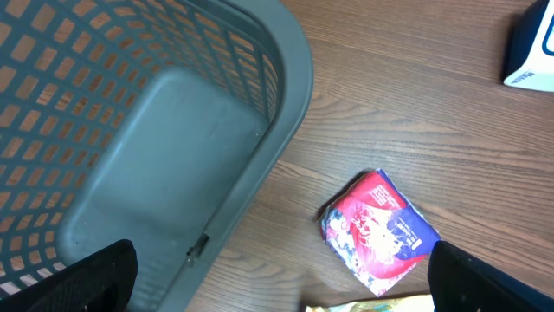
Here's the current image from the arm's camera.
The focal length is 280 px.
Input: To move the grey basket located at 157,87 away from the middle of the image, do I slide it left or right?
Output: Left
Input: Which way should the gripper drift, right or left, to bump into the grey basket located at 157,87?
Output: Left
